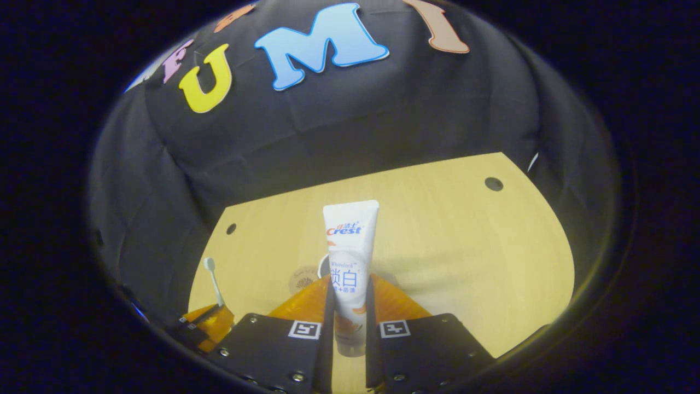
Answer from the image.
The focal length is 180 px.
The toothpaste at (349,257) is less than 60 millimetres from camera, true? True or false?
False

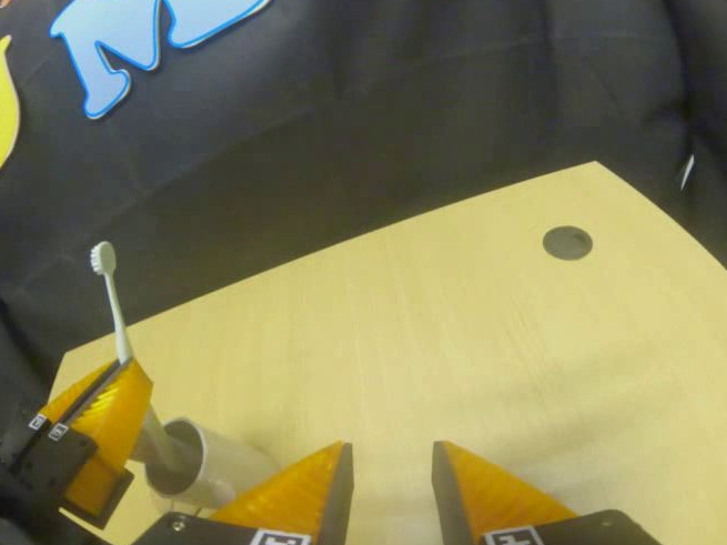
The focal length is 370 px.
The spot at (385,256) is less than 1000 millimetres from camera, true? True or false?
True

